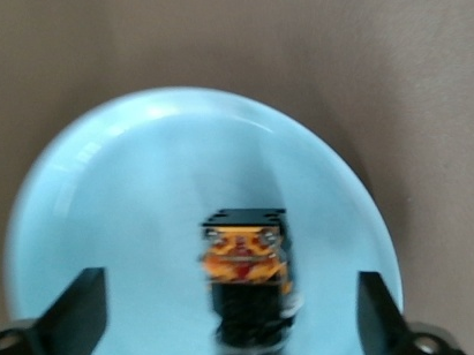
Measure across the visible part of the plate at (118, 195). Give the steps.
Physical span: about 17.9 cm
Opposite edges: (7, 242), (391, 242)
Span in pixels = 391 - 7 = 384 px
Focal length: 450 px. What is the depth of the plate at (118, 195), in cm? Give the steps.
Depth = focal length * physical span / span in pixels = 450 * 17.9 / 384 = 21.0 cm
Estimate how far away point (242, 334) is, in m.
0.18
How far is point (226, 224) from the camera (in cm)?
17.9
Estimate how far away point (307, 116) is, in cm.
20.2
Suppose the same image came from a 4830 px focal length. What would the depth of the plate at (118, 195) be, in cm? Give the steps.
Depth = focal length * physical span / span in pixels = 4830 * 17.9 / 384 = 225.1 cm
